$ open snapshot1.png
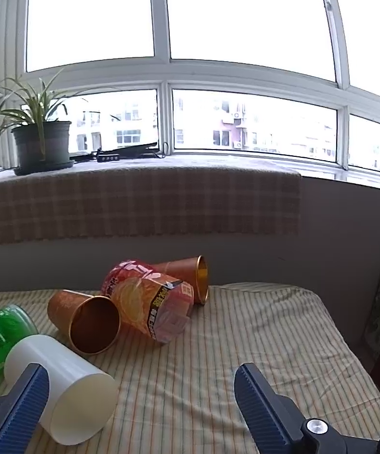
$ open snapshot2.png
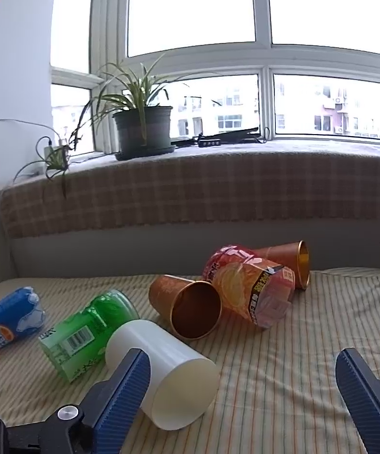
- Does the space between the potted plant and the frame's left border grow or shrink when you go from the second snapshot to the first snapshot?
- shrink
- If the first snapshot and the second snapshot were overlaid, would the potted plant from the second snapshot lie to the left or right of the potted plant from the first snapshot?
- right
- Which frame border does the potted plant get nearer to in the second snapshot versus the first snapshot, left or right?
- right
